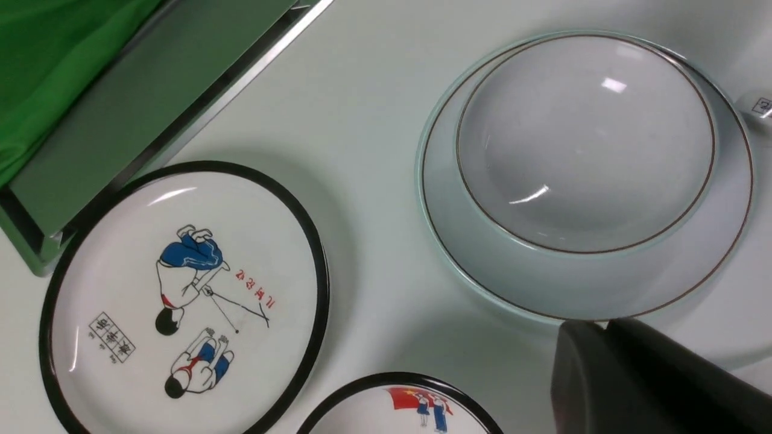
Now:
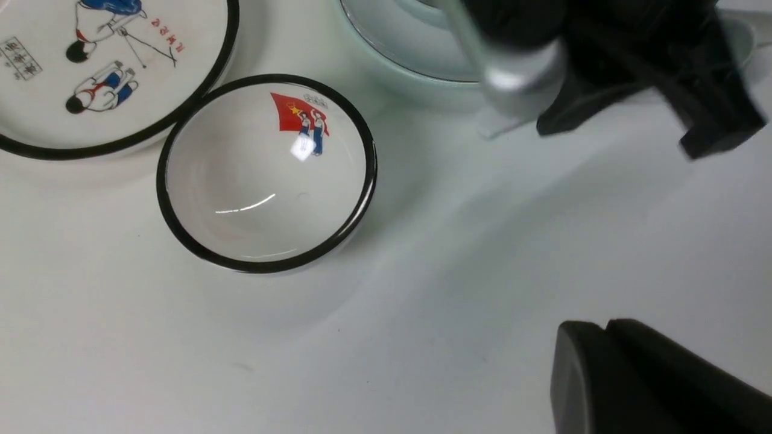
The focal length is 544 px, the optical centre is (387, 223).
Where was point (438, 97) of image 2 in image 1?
[563, 321]
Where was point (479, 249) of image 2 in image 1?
out of view
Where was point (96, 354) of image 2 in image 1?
out of view
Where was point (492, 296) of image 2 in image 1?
out of view
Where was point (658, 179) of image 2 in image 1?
out of view
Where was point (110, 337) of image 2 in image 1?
out of view
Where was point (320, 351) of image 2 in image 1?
out of view
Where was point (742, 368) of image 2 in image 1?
out of view
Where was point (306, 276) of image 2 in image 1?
out of view
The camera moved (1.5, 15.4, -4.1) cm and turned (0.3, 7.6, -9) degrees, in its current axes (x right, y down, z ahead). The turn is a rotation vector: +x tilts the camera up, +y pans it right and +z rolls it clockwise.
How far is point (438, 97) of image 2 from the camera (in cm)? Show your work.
Same point in image 1: (563, 321)
Lens distortion: small
Without the rotation = (563, 321) rotated by (-0.3, -7.6, 9) degrees = (470, 341)
Parallax in y = 341 − 97 = 244 px
Pixels from centre = 341 − 223 = 118 px
Depth = (focal length × move down − pixels from centre × move ahead) / parallax = (544 × 15.4 − 118 × (-4.1)) / 244 = (8377.6 − (-483.8)) / 244 = 8861.4 / 244 = 36.3 cm
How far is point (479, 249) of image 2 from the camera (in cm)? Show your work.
Same point in image 1: out of view, so can't triangulate
Depth ≈ 32.7 cm
